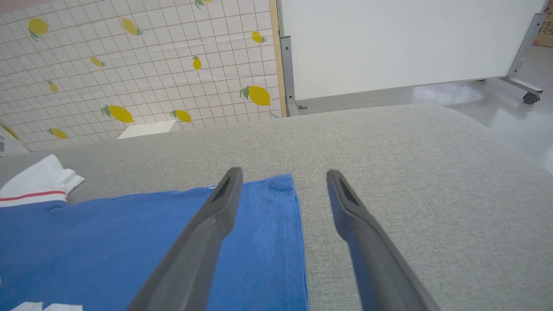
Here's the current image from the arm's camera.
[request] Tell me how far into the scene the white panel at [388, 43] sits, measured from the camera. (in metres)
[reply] 0.916 metres
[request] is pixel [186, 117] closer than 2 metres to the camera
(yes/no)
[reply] yes
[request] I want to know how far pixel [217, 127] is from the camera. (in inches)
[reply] 16.0 inches
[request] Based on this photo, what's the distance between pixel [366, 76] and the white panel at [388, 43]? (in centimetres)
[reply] 15.6 centimetres
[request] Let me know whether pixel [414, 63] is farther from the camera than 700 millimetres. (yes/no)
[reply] yes
